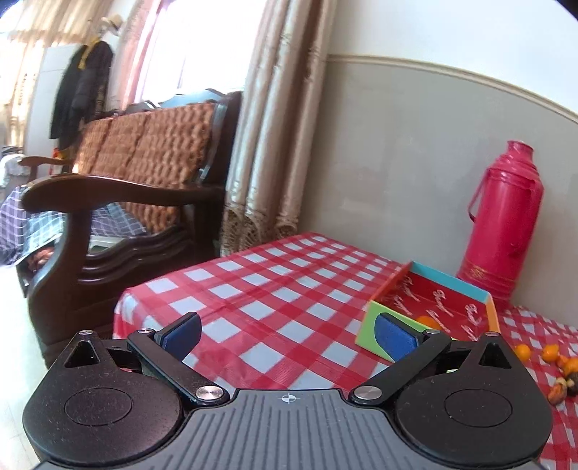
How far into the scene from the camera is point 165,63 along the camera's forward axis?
121.6cm

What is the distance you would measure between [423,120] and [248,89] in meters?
0.501

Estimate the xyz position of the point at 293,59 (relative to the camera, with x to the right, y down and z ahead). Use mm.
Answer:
(13, -519, 599)

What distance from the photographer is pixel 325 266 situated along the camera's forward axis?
517 mm

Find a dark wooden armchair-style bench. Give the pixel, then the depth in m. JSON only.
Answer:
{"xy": [108, 217], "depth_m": 0.821}

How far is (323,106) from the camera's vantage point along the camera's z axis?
2.367 feet

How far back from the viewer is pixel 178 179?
0.787 meters

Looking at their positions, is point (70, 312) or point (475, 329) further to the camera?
point (70, 312)

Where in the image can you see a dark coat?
(81, 87)

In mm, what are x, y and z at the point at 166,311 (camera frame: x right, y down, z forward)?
(-137, 69, 276)

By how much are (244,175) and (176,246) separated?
28.8 centimetres

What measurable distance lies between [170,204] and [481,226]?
0.739 metres

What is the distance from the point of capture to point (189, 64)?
1.113 m

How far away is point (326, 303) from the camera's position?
1.234 feet

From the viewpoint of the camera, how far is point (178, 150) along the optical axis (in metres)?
0.815

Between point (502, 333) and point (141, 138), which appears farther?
point (141, 138)

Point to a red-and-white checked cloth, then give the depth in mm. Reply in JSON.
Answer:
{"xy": [275, 293], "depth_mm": 377}

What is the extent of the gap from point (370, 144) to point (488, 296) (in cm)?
49.4

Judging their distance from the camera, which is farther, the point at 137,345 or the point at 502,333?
the point at 502,333

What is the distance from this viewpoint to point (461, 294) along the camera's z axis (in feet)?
1.350
